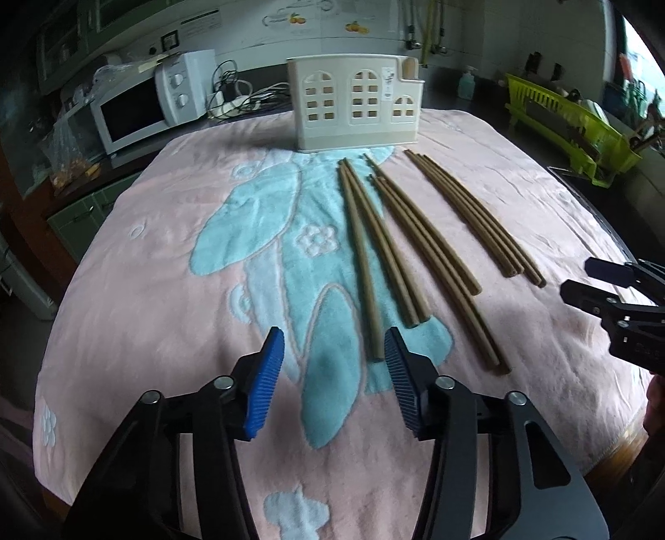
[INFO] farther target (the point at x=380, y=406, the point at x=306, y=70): the point at x=306, y=70
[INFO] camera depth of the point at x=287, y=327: 0.169 metres
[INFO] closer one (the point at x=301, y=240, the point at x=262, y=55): the point at x=301, y=240
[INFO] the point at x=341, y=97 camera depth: 0.289 metres
